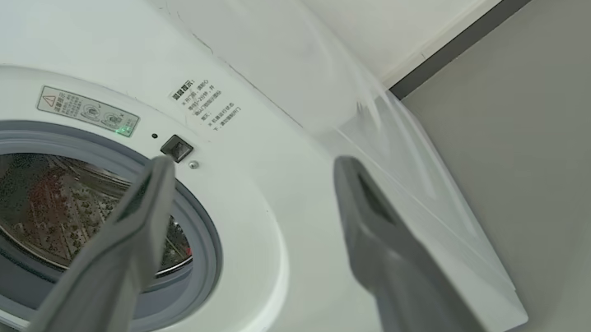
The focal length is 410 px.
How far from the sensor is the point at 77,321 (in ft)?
0.209

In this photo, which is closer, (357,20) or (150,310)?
(150,310)

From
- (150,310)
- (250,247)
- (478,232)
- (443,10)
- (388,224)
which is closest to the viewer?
(388,224)

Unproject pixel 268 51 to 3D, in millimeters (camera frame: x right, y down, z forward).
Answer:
(-26, -110, 380)

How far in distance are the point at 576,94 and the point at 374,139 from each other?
0.405m

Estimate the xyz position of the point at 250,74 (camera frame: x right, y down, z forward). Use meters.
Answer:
(-0.035, -0.072, 0.308)

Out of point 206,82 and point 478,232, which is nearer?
point 206,82

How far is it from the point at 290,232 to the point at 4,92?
28.0 cm

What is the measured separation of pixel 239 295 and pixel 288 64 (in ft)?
0.908

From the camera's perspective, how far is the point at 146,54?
0.273 m

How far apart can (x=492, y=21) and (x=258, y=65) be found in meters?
0.743

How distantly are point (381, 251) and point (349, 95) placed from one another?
1.532 feet

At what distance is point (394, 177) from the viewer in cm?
44.7

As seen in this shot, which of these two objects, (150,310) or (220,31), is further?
(150,310)

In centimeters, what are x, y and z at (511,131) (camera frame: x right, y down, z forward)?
(36.5, -6.1, 72.7)

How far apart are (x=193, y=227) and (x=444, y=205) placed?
33.4 centimetres

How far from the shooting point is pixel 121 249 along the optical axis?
0.078 meters

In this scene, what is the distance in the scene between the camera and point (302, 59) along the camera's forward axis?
1.541 feet

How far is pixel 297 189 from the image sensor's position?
0.361m

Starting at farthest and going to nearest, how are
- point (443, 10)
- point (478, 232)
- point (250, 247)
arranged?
1. point (443, 10)
2. point (478, 232)
3. point (250, 247)

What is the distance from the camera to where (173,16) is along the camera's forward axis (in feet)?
0.868

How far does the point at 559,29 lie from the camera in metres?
0.774

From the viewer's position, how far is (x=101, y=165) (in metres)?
0.352
